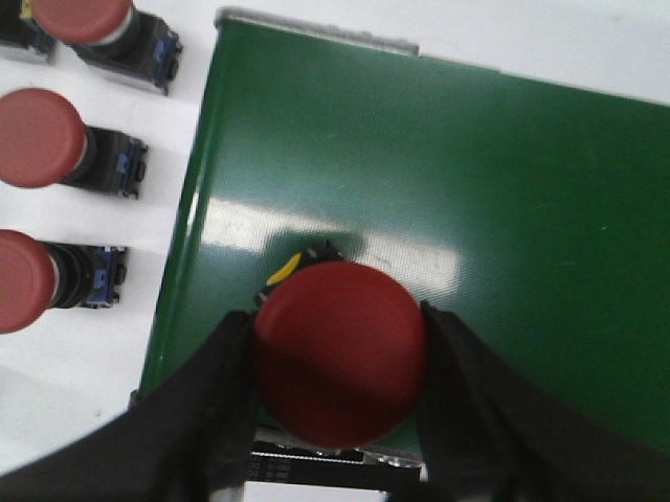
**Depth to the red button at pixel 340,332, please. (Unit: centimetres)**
10.9 centimetres

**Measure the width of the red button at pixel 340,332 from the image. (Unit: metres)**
0.037 metres

